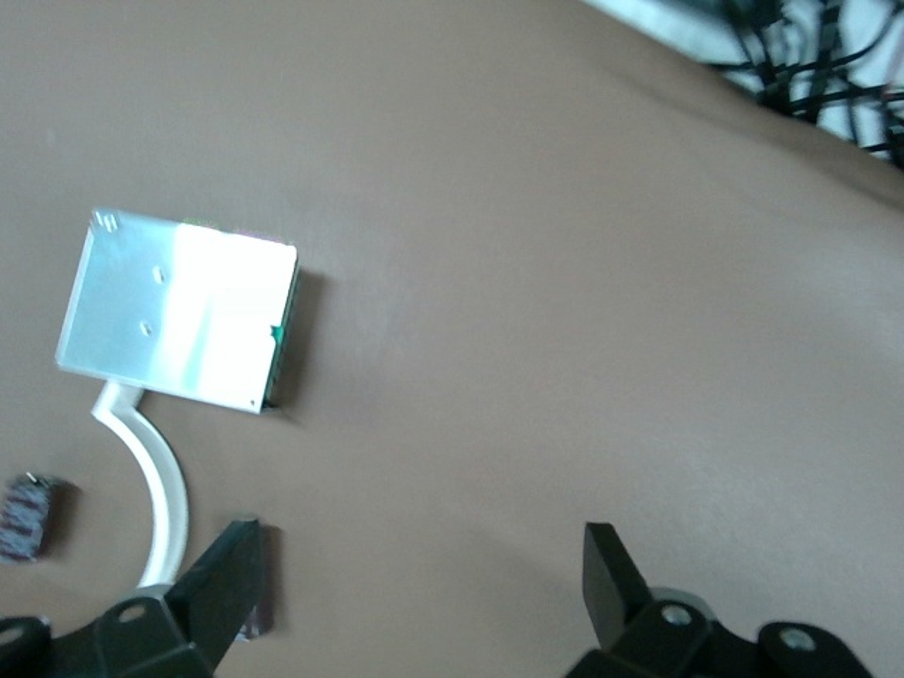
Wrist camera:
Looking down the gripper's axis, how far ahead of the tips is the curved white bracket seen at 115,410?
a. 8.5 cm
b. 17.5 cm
b
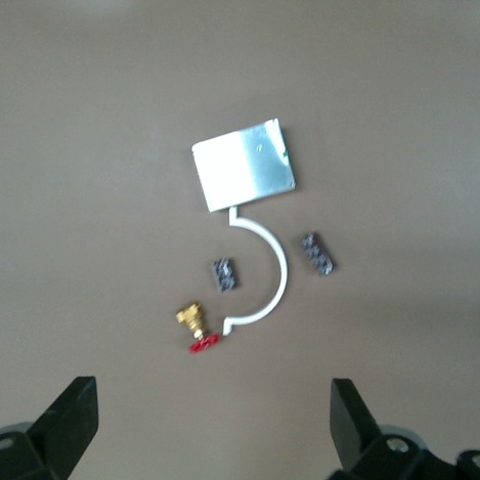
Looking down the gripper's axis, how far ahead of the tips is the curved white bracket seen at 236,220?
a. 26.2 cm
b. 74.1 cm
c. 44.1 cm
c
